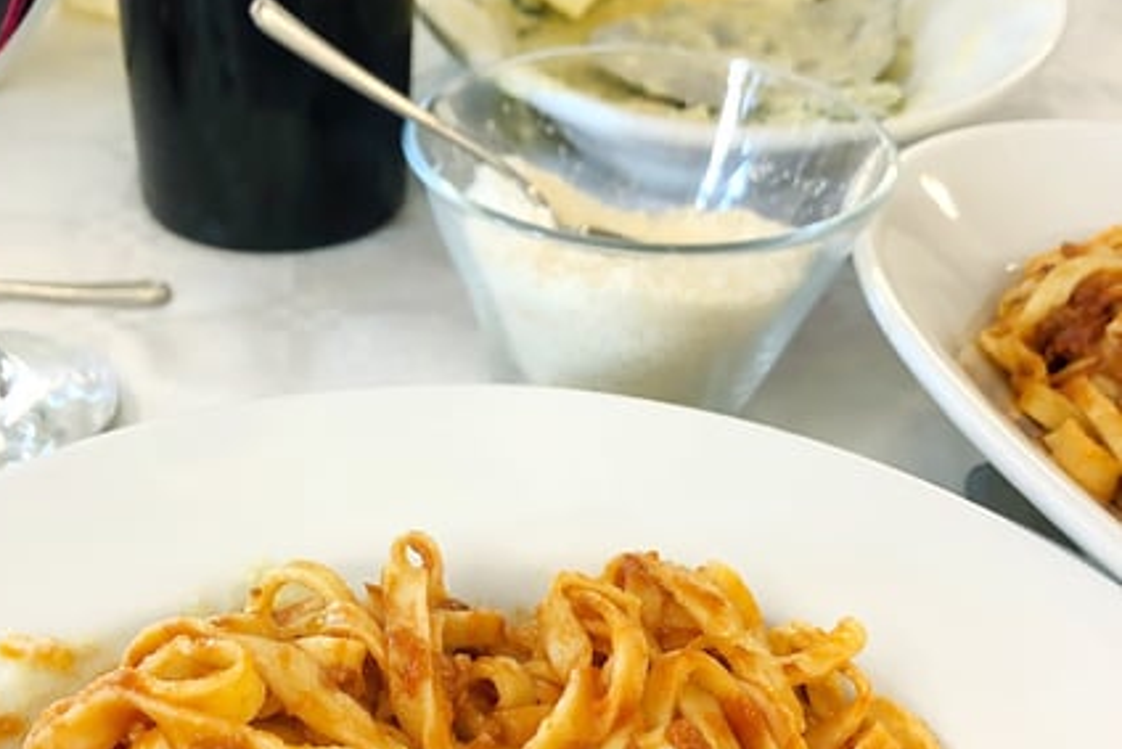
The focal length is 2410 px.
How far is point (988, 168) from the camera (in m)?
0.63
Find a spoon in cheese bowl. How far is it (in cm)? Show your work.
Location: (504, 165)
Edge pixels: (250, 11), (641, 213)
Apparent span = √((641 - 250)² + (213 - 11)²) = 440 px
True span ≈ 11.2 cm
Depth = focal length · true span / apparent span = 2410 · 11.2 / 440 = 61.3 cm
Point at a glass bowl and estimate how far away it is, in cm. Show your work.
Location: (673, 205)
Edge pixels: (435, 215), (879, 205)
Apparent span = √((879 - 435)² + (215 - 205)²) = 444 px
True span ≈ 11.2 cm
Depth = focal length · true span / apparent span = 2410 · 11.2 / 444 = 60.8 cm
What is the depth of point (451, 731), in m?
0.50
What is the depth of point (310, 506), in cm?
52.5
